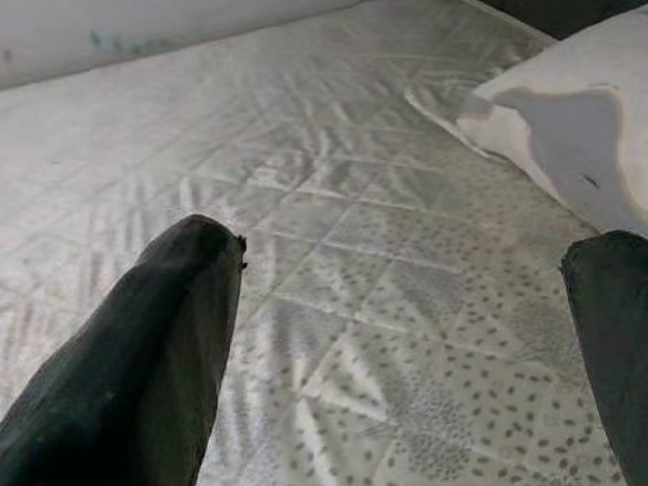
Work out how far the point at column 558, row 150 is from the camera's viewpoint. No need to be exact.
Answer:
about 63 centimeters
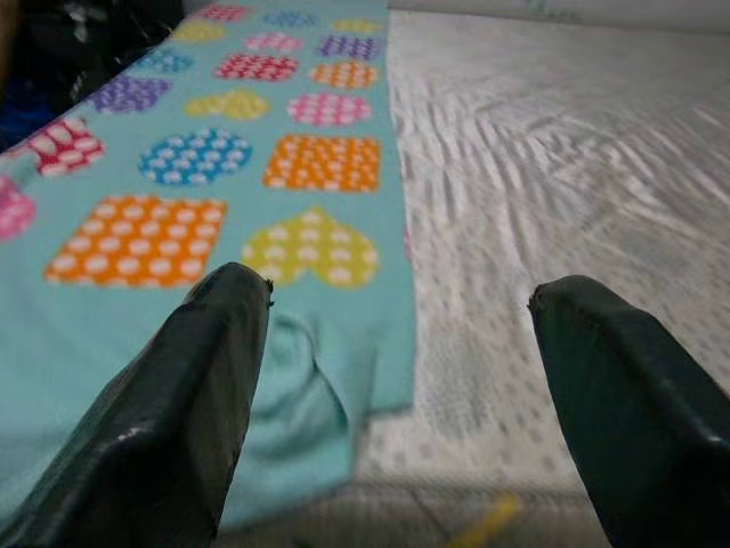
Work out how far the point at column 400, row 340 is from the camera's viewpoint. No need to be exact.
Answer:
about 37 centimeters
